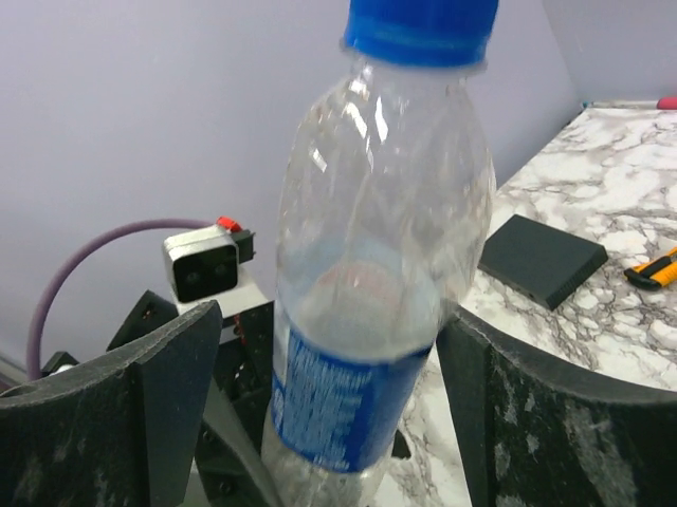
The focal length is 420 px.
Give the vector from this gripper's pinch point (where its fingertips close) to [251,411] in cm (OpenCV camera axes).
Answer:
(-4.9, 7.4, 10.0)

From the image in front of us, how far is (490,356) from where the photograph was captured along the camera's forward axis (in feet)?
0.31

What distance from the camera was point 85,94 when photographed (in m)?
0.54

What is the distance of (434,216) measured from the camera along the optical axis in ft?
0.35

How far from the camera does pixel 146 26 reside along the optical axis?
1.772ft

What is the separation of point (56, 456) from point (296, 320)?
0.07 m

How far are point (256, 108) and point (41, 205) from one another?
1.081 ft

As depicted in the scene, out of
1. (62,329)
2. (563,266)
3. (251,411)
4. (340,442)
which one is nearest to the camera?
(340,442)

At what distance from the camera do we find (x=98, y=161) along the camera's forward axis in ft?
1.88

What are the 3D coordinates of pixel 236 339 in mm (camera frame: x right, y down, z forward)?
(-68, 54, 268)

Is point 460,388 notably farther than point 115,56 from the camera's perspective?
No

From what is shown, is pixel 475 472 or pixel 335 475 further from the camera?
pixel 335 475

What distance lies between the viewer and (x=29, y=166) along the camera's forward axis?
0.55 metres

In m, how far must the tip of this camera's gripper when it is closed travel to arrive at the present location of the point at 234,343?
0.14

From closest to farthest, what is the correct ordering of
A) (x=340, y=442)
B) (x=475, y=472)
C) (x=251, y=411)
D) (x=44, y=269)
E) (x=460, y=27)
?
(x=460, y=27)
(x=475, y=472)
(x=340, y=442)
(x=251, y=411)
(x=44, y=269)

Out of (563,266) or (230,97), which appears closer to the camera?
(563,266)

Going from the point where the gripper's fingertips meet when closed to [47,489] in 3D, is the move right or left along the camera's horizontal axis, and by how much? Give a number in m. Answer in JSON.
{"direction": "left", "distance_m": 0.041}

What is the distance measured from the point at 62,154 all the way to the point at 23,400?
0.61 m

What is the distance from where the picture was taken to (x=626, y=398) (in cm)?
5.9

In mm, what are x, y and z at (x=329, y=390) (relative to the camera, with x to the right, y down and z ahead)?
(-4, 44, 136)

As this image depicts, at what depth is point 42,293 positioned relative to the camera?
1.991ft

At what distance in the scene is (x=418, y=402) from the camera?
546mm

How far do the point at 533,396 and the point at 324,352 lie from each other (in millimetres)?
68

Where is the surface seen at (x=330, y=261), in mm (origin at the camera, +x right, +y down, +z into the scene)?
(-3, 1, 114)

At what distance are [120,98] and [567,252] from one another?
0.63 meters

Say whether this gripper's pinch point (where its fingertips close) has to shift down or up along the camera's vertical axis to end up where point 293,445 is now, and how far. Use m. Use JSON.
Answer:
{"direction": "down", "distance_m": 0.053}

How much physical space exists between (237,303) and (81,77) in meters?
0.46
